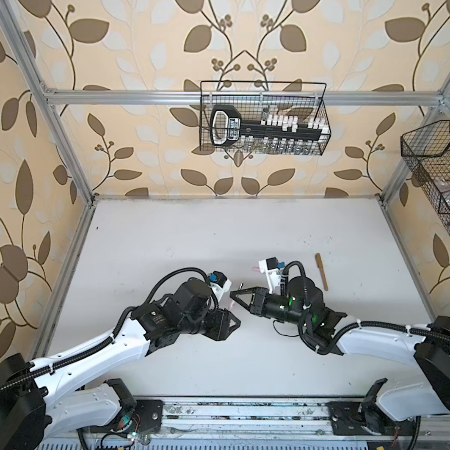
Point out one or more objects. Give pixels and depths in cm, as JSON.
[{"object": "aluminium base rail", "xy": [185, 429], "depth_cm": 73.9}]
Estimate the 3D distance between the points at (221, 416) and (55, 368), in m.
0.477
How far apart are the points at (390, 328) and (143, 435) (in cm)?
58.8
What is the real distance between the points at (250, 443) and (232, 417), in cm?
6.8
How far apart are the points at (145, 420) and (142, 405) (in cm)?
3.6
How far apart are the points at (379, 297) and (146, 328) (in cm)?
73.8
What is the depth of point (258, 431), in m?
0.743
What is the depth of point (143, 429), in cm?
74.1
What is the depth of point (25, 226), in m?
0.875
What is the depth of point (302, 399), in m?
0.780
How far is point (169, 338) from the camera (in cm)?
58.2
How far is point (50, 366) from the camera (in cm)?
43.9
